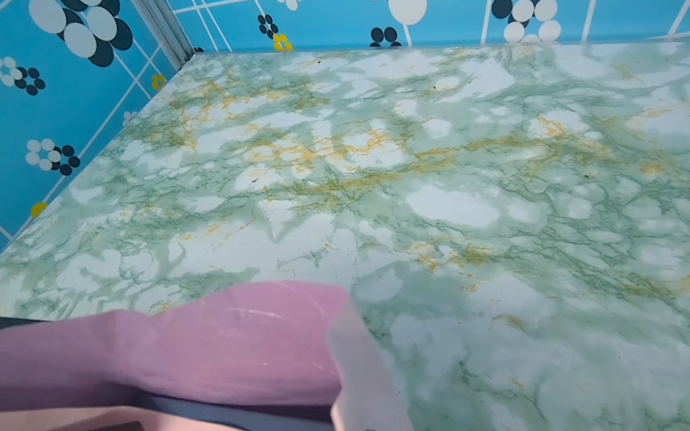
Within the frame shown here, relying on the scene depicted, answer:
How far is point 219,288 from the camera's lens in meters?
0.353

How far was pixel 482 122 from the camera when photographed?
1.270ft

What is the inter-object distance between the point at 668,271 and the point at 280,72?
1.708ft

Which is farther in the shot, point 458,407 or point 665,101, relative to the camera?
point 665,101

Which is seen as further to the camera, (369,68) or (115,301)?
(369,68)

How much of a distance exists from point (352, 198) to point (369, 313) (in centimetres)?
12.3

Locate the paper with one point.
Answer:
[385,396]

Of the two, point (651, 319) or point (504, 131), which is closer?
point (651, 319)

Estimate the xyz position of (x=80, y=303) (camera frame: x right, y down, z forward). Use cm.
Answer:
(-28.2, 9.0, 39.7)

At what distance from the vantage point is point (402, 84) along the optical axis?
0.469m

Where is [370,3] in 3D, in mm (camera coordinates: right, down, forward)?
(38, -282, 546)

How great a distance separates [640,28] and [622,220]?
27.3cm

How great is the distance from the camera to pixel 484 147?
365 millimetres

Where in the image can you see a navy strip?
(254, 422)

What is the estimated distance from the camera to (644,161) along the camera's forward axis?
0.995 feet

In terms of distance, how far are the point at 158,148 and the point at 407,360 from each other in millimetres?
466

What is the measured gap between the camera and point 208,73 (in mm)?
652

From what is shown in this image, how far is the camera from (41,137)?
0.595 meters

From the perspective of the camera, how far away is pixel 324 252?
1.124 ft
